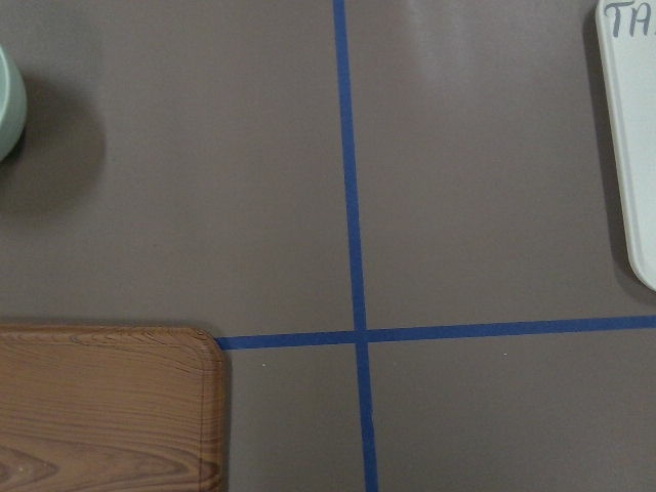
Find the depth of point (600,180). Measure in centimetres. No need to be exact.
The camera is 39 centimetres from point (600,180).

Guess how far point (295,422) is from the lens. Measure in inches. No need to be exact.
15 inches or so.

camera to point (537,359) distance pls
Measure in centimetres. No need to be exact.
That's 38 centimetres.

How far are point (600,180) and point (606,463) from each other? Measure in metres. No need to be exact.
0.22 metres or so.

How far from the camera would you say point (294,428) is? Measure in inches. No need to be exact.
About 15 inches from the camera.

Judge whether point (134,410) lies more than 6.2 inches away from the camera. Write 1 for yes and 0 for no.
1

